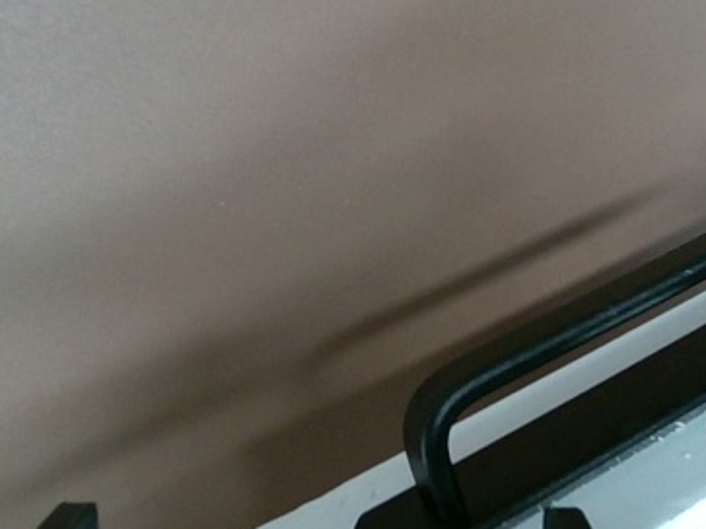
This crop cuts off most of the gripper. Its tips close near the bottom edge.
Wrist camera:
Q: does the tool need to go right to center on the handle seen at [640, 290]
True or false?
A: True.
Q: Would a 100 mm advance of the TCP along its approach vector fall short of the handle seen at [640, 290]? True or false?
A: False.
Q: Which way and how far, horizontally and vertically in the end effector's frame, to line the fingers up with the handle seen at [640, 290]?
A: 83 mm right, 45 mm up.
